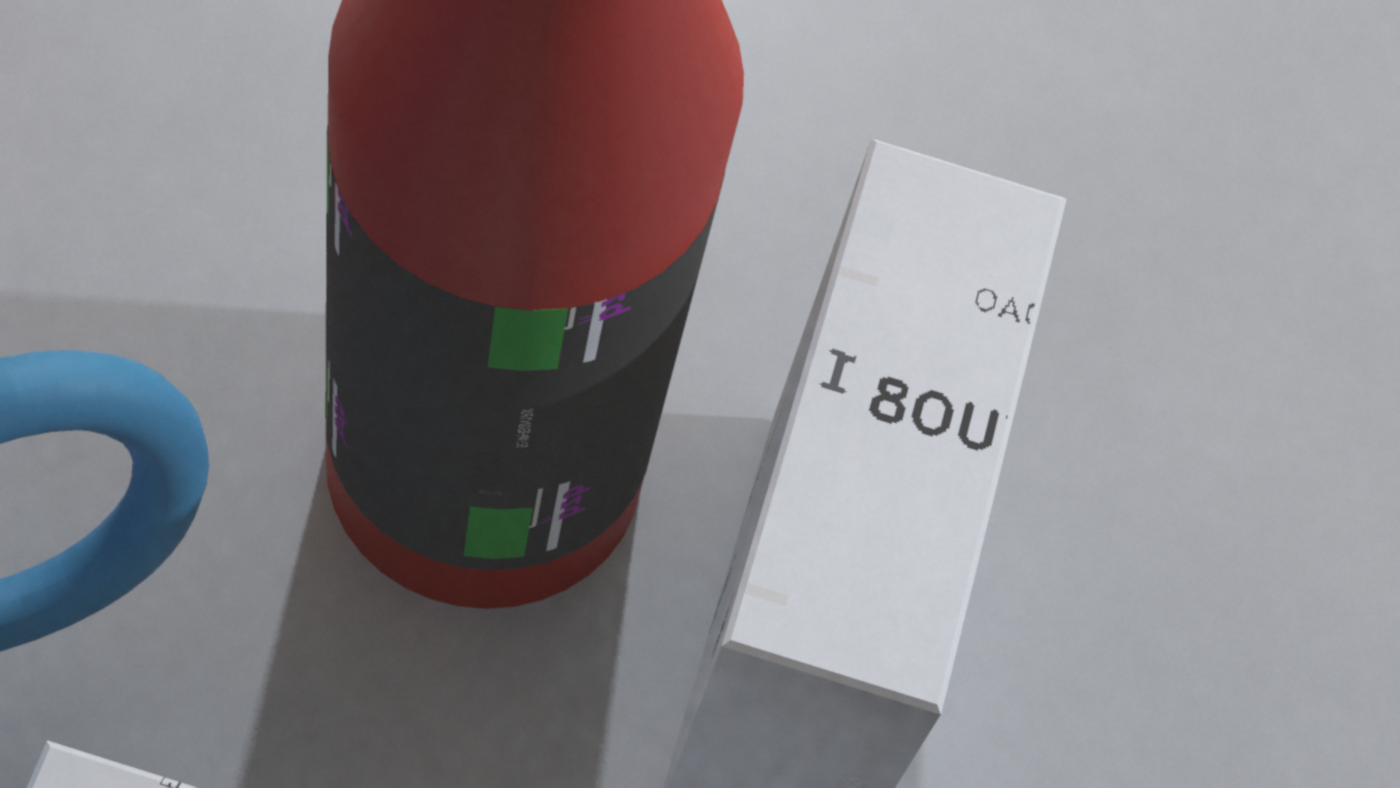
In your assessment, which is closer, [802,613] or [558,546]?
[802,613]

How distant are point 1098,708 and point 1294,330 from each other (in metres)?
0.081

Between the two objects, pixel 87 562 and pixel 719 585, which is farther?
pixel 719 585

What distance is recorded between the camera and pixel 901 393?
316mm

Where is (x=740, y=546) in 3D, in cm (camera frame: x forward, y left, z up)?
(35.7, -0.6, -2.2)

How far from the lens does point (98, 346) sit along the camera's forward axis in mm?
397

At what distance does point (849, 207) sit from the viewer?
0.336m

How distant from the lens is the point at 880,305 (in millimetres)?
322

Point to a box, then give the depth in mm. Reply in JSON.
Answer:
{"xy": [873, 485], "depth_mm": 309}

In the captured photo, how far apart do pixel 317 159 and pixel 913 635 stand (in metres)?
0.163

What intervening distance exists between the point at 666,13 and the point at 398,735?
0.462ft

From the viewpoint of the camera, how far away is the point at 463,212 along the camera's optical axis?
0.287 metres

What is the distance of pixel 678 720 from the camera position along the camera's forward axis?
1.249 ft

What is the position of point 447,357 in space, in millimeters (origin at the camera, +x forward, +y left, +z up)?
(316, 32, 5)

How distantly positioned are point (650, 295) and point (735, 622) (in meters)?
0.043

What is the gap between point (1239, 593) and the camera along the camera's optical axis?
40.4 cm

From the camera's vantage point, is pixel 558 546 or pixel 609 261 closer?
pixel 609 261

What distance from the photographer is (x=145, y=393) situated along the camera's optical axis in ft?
1.006
